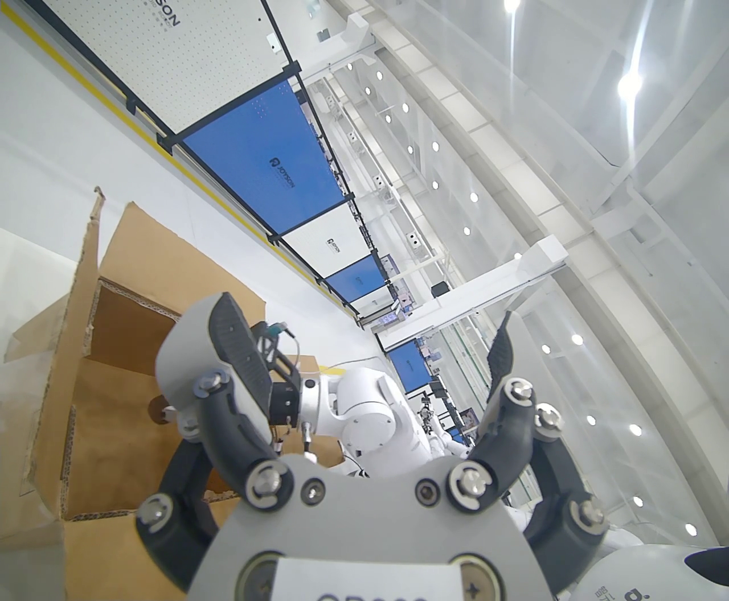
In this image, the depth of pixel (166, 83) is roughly 6 ft.
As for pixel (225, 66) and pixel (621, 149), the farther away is pixel (621, 149).
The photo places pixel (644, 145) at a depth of 11 ft.
